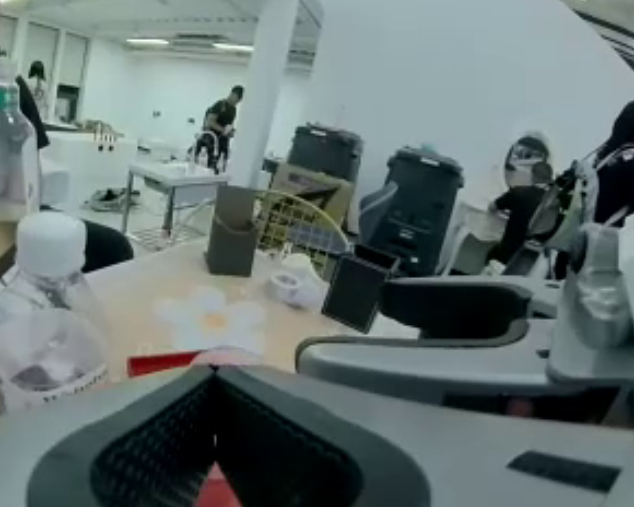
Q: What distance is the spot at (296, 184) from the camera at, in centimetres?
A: Around 252.2 cm.
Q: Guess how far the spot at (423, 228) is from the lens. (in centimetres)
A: It's 261.6 cm away.
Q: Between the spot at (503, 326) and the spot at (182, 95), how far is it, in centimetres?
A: It's about 574.7 cm.
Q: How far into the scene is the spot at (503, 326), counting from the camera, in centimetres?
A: Around 18.1 cm.
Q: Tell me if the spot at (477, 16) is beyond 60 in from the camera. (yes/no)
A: Yes.
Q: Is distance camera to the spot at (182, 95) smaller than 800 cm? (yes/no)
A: Yes.
